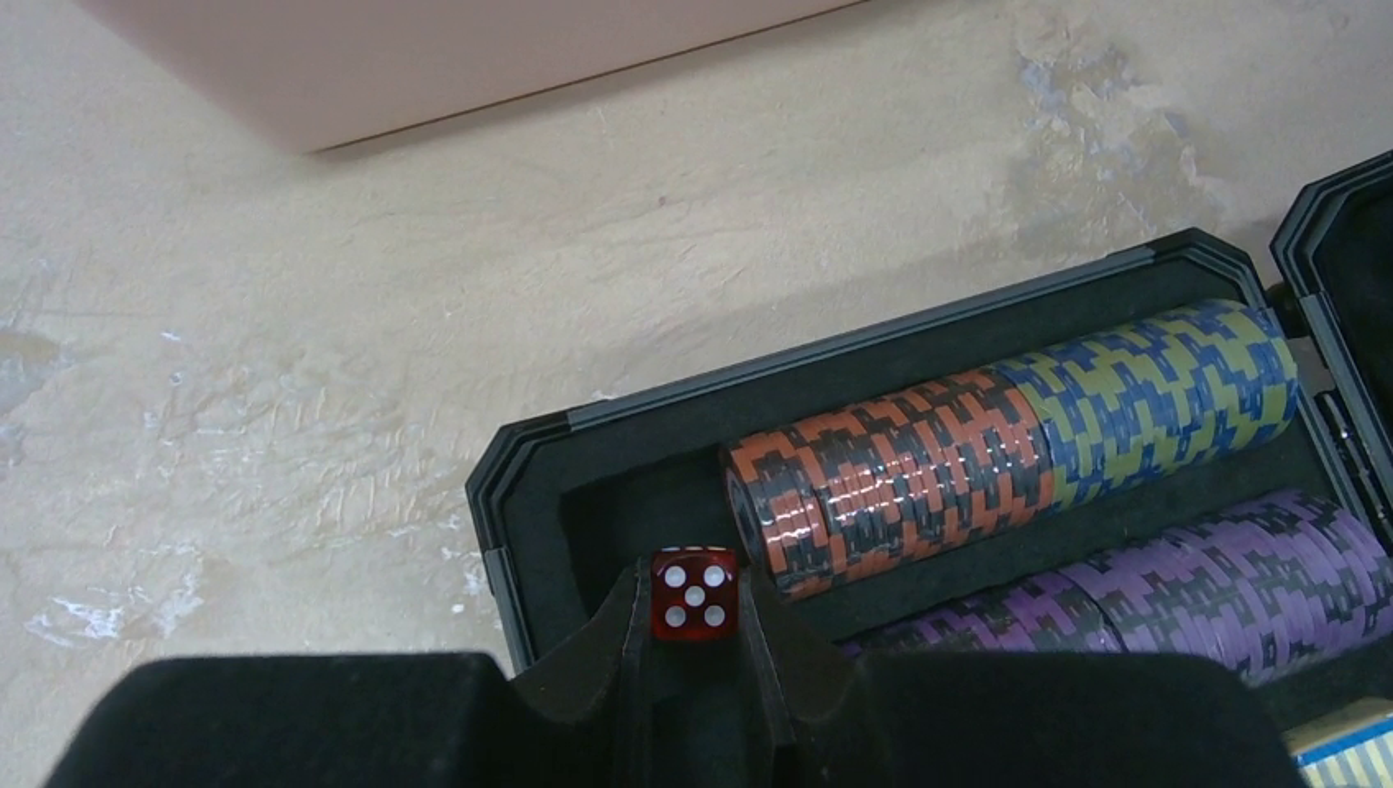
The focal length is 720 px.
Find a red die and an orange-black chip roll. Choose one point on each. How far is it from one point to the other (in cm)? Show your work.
Red die: pixel (692, 595), depth ≈ 13.5 cm
Orange-black chip roll: pixel (887, 476), depth ≈ 15.3 cm
Difference in the image plane ≈ 4.6 cm
Depth difference = 15.3 − 13.5 = 1.8 cm
Straight-line distance = √(difference in the image plane² + depth difference²) = √(4.6² + 1.8²) = 4.9 cm
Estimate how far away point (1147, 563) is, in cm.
16.0
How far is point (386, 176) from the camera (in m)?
0.227
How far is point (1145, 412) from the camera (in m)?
0.160
